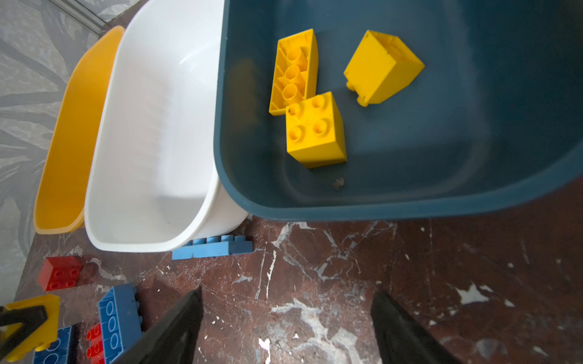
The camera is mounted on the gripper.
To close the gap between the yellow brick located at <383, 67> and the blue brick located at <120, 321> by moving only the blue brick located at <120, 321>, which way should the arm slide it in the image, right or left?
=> Right
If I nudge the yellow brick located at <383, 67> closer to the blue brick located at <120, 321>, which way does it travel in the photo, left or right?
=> Left
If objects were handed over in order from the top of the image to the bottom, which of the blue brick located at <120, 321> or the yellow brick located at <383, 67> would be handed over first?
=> The yellow brick
